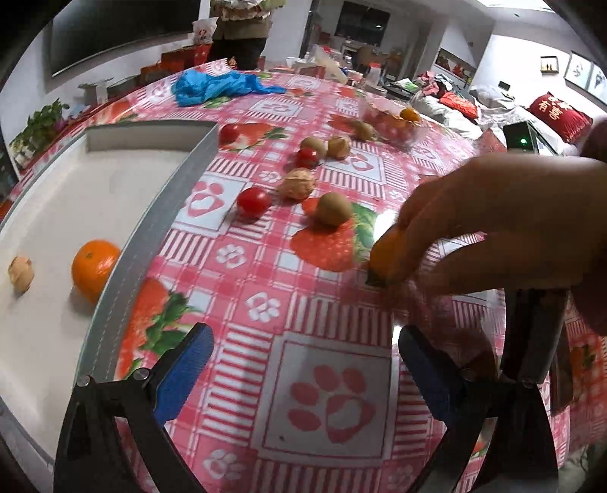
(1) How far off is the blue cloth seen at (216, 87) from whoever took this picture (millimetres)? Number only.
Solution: 301
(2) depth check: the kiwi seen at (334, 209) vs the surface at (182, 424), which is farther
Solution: kiwi seen at (334, 209)
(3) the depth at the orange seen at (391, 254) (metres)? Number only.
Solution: 0.147
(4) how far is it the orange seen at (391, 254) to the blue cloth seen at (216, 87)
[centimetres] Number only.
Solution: 39.0
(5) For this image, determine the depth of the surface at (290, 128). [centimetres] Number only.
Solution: 27.6
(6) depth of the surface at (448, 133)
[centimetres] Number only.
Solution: 48.3
